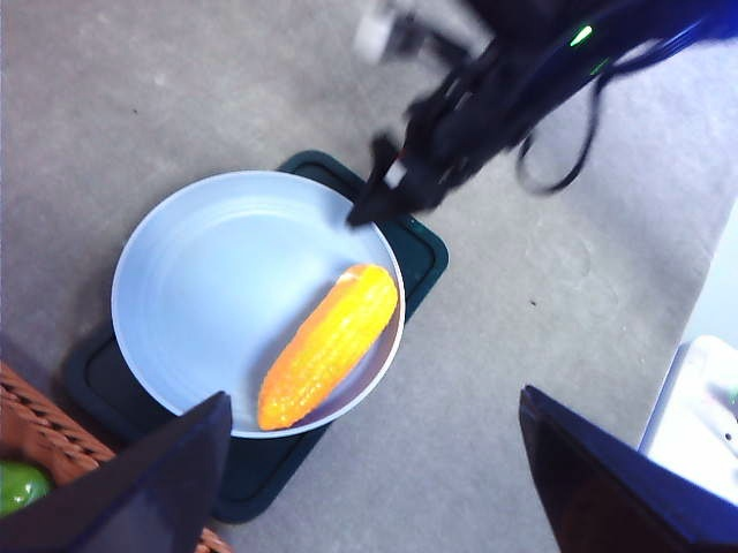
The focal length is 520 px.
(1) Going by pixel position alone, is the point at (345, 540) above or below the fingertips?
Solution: below
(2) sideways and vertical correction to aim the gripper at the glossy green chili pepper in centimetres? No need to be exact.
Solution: 19 centimetres to the left, then 13 centimetres down
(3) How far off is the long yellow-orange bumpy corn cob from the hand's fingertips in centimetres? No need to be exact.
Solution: 24 centimetres
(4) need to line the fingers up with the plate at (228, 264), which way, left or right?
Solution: left
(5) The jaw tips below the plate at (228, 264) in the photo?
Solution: yes
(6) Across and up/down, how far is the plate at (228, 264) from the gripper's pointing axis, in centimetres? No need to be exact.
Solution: 12 centimetres to the left, then 6 centimetres down
